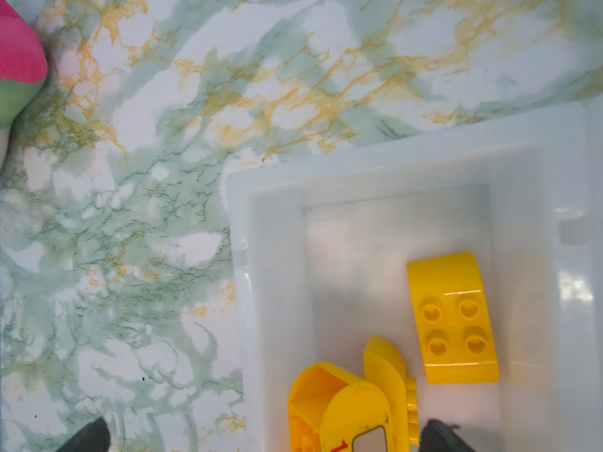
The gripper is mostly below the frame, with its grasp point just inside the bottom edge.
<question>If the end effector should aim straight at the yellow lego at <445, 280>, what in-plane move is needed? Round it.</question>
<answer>I'd say 9 centimetres to the right and 1 centimetre up.</answer>
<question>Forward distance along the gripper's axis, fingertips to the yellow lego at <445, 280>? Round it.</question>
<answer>8 centimetres or so.</answer>
